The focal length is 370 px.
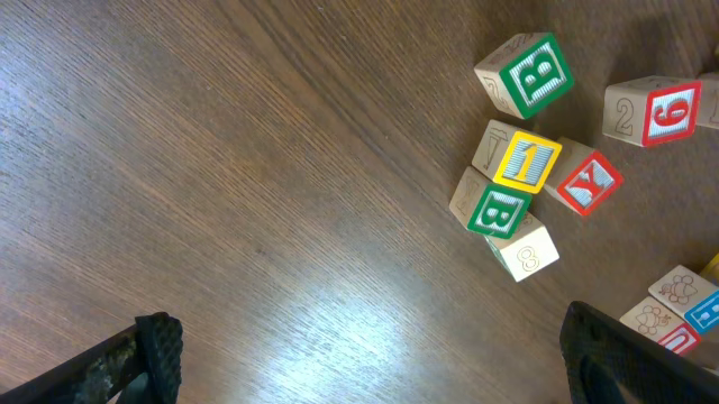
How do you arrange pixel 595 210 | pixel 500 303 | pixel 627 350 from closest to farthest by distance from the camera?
pixel 627 350 → pixel 595 210 → pixel 500 303

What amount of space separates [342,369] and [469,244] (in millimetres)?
140

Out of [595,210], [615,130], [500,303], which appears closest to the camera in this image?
[615,130]

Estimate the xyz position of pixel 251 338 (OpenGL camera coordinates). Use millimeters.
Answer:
(-79, -98, -262)

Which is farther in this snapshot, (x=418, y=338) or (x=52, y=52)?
(x=418, y=338)

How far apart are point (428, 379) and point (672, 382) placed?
0.268 metres

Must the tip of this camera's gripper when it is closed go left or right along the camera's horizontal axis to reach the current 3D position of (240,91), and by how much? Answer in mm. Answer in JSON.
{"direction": "left", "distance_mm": 62}

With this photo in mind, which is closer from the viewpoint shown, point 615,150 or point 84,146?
point 84,146

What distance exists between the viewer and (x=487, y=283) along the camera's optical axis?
0.264 meters

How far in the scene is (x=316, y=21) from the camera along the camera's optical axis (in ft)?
0.603

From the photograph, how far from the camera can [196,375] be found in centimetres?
27.2

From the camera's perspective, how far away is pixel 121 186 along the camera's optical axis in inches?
8.17

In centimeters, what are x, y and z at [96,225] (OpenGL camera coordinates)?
(-15.7, -1.3, -21.5)

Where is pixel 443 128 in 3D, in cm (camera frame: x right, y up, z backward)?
(4.8, 4.4, -21.3)

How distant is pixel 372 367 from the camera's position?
0.286m

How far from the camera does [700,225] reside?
263 millimetres

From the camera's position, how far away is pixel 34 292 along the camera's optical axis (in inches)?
9.04

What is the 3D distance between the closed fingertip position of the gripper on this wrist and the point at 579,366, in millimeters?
52

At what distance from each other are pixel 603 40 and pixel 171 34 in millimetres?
232

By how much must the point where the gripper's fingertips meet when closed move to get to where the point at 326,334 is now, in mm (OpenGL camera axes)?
(-24, -63, -173)

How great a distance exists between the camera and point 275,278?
244 mm

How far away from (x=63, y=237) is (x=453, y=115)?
0.795 ft

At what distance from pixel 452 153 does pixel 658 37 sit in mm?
132

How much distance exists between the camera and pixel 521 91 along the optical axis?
178 mm

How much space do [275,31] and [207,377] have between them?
0.812 ft

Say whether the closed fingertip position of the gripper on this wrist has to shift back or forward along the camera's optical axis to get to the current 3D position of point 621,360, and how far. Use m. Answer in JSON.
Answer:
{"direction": "back", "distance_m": 0.028}

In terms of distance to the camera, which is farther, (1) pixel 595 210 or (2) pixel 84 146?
(1) pixel 595 210
